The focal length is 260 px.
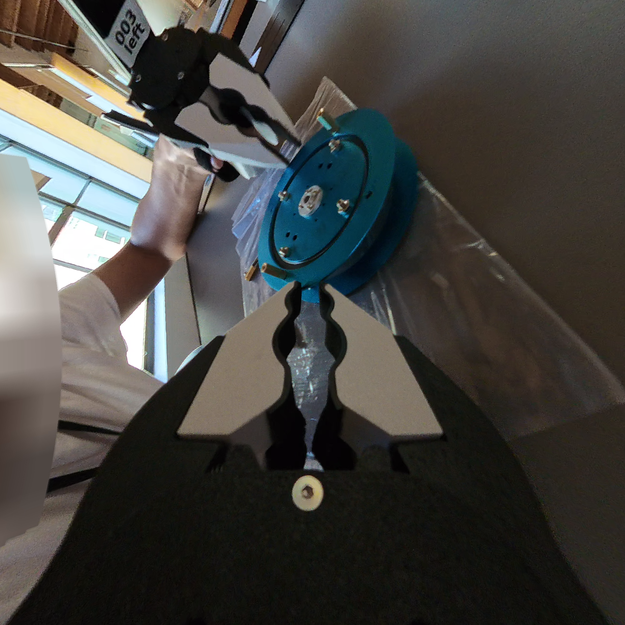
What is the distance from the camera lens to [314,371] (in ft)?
0.541

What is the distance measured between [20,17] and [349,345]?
764.5 centimetres

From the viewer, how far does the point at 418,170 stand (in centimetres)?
14.5

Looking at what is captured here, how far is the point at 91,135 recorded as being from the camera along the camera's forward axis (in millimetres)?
3622

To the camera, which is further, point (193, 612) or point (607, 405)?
point (607, 405)

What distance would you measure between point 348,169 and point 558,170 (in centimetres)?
9.3

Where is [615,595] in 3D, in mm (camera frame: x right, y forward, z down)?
(77, 67, 72)

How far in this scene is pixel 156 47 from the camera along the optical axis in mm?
221

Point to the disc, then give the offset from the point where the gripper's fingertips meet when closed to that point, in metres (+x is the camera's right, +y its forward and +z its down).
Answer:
(324, 209), offset (0.008, 0.004, -0.046)

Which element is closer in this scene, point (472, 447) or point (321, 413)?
point (472, 447)

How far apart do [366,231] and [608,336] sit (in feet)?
0.301

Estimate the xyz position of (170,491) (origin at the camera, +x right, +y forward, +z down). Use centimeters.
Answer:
(-2.9, 5.3, 3.6)

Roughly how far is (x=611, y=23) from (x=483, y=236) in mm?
86

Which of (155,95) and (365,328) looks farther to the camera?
(155,95)

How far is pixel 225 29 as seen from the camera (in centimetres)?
81.3

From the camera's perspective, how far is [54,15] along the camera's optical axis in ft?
14.610

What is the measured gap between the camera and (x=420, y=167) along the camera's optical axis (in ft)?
0.476

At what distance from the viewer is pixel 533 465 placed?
0.275ft
